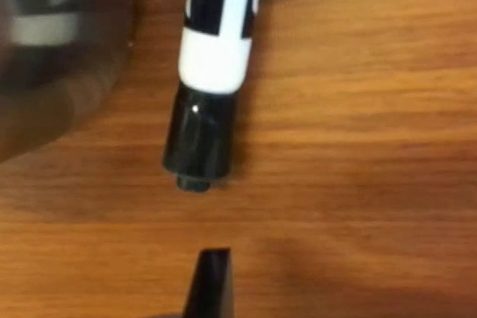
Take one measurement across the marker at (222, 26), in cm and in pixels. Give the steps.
True size ≈ 1.7 cm
Edges: (185, 21), (252, 31)
Size in pixels = √((252 − 185)² + (31 − 21)²) = 68 px
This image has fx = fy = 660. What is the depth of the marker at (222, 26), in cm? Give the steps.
Distance = focal length × true size ÷ size in pixels = 660 × 1.7 ÷ 68 = 16.5 cm
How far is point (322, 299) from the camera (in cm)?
19.7
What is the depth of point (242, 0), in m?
0.164
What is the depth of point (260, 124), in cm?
18.5
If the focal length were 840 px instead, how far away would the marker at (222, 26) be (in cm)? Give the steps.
Distance = focal length × true size ÷ size in pixels = 840 × 1.7 ÷ 68 = 21.0 cm
